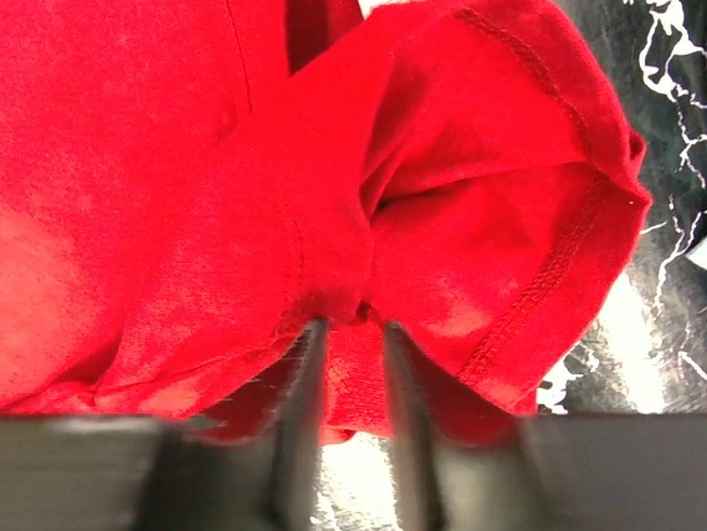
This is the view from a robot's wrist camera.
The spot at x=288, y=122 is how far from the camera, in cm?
13.8 centimetres.
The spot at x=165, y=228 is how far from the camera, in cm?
16.6 centimetres.
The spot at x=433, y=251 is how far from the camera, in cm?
16.3 centimetres.
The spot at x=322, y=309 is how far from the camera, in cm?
16.0 centimetres.
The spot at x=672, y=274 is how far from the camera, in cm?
19.8 centimetres.
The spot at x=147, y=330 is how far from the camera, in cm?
16.3 centimetres.
